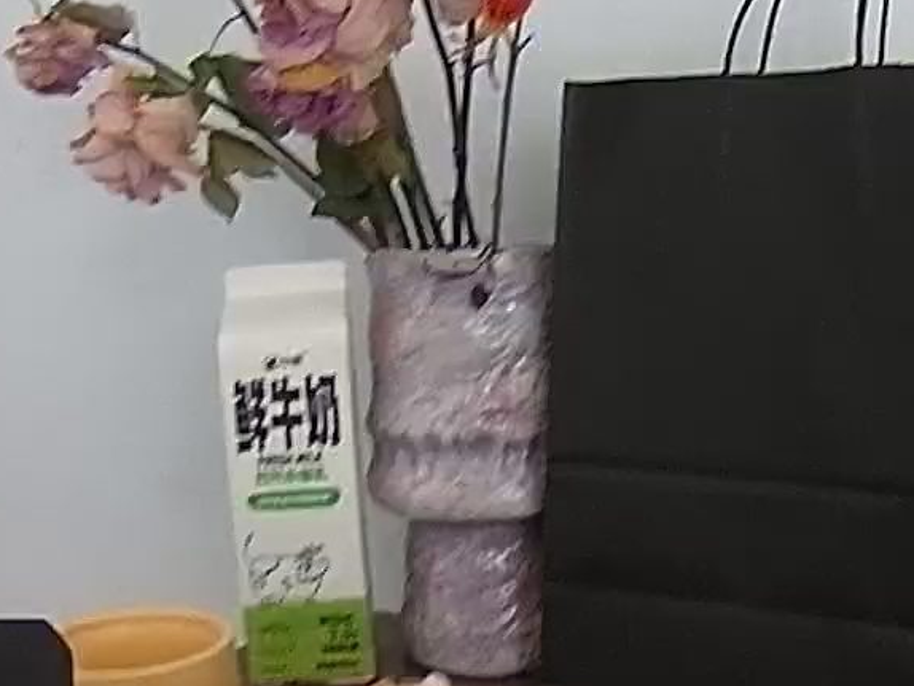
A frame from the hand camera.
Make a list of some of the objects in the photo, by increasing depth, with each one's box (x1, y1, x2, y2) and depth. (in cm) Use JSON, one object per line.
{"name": "marbled flower vase", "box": [368, 248, 549, 678], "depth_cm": 62.2}
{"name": "milk carton", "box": [218, 263, 376, 686], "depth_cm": 62.5}

